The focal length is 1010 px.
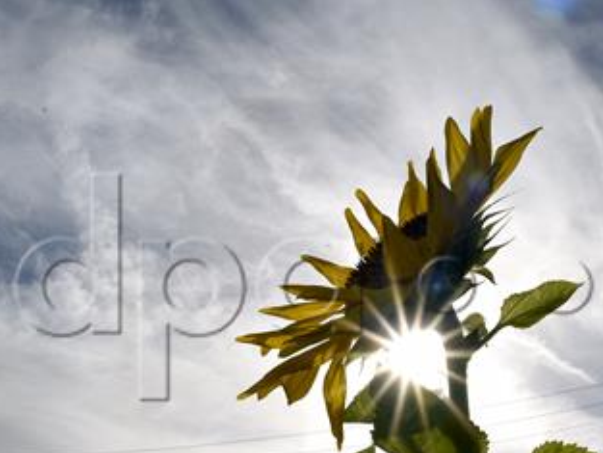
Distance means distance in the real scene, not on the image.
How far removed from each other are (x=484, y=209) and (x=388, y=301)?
198 millimetres

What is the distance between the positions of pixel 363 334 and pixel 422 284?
0.29 feet

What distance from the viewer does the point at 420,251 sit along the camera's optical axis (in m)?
1.09

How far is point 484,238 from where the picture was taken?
3.65ft

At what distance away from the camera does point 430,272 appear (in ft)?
3.36

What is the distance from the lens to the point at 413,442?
0.89 metres

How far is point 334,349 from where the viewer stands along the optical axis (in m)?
1.17

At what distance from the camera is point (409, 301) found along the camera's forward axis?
100 cm

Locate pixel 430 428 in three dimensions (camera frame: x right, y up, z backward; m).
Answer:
(0.11, -0.17, -0.84)

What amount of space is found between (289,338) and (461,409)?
393 millimetres

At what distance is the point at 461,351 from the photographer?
3.00ft

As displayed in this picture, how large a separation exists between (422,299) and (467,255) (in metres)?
0.12

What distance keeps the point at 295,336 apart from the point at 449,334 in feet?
1.07

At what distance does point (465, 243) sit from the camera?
3.60 feet

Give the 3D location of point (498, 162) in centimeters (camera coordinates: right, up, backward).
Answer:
(24, 8, -121)

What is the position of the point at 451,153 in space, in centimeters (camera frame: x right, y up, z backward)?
(19, 9, -128)

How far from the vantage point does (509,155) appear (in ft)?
3.95
